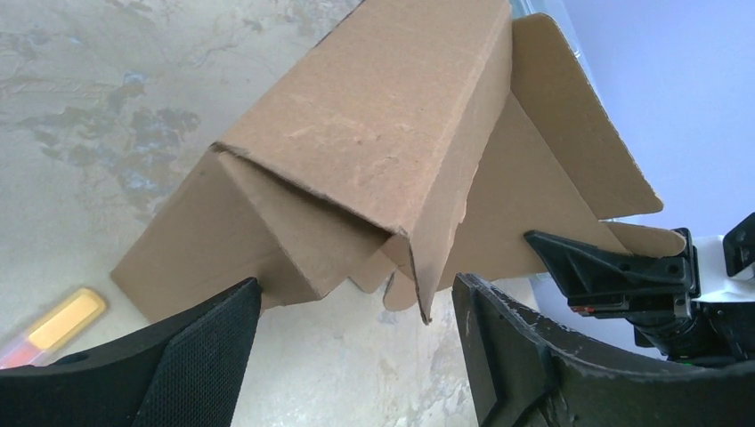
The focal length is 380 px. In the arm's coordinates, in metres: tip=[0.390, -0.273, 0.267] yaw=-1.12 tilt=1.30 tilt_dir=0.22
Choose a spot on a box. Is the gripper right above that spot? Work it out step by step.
Box: pixel (428, 144)
Going straight down, the gripper lands at: (185, 327)
Offset right in the picture ≈ 0.001 m
Offset up in the picture ≈ 0.043 m
Picture right, in the arm's axes = (cos(yaw), sin(yaw)) = (cos(-1.12), sin(-1.12)) = (0.436, -0.900)
Picture up, in the arm's axes = (-sin(yaw), cos(yaw)) = (0.900, 0.436)
Move = offset right × picture right + offset up × picture up = 0.001 × (0.436, -0.900) + 0.043 × (0.900, 0.436) = (0.039, 0.018) m
Goal = tip + move = (0.390, -0.273) + (0.039, 0.018) = (0.429, -0.255) m
Distance to move = √(0.039² + 0.018²) = 0.043 m
Lined up (within 0.02 m)? 0.043 ≥ 0.02, so no
